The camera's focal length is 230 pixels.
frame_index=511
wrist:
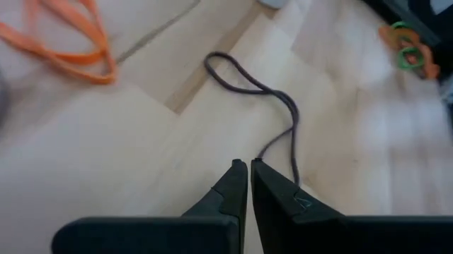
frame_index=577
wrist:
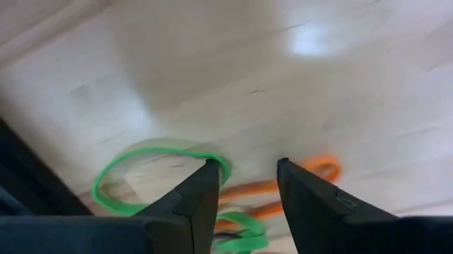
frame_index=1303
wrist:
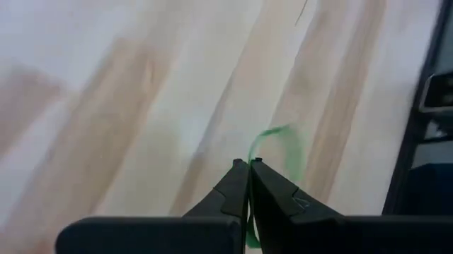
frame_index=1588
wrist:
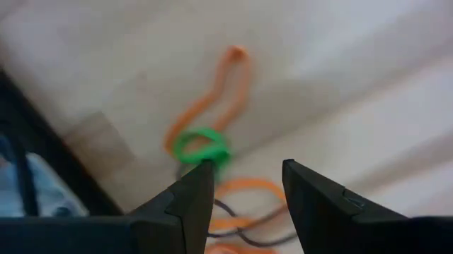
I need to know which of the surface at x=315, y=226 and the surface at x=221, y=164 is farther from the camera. The surface at x=221, y=164.
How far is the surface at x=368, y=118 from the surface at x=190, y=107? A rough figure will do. 5 inches.
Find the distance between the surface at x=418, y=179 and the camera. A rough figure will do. 6 inches.
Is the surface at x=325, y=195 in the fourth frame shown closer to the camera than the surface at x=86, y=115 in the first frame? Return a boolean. True
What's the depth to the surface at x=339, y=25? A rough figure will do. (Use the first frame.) 12 inches.
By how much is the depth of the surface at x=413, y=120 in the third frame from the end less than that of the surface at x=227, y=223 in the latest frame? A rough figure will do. 3 inches.
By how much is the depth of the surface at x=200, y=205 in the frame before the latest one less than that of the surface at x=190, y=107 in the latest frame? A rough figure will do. 3 inches.
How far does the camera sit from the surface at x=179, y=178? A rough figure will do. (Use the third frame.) 7 inches.
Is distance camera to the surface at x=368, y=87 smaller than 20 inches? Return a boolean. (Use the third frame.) True
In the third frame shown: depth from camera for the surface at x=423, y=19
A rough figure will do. 10 inches.
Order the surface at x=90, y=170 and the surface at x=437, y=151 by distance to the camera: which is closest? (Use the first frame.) The surface at x=90, y=170.
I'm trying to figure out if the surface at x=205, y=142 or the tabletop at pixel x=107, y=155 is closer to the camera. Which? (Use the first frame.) The tabletop at pixel x=107, y=155.
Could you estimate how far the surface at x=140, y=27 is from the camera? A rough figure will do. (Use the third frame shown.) 7 inches.
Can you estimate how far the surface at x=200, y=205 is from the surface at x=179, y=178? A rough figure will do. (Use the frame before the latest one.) 4 inches.
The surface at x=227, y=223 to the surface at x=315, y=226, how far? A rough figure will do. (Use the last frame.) 4 inches.
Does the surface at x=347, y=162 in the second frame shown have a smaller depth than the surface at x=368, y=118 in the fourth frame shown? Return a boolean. True
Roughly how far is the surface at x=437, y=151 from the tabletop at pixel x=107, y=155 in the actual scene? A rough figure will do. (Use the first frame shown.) 14 inches.
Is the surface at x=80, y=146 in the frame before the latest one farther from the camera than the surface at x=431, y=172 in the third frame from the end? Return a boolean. True
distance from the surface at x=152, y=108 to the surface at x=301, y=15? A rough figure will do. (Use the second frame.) 3 inches.
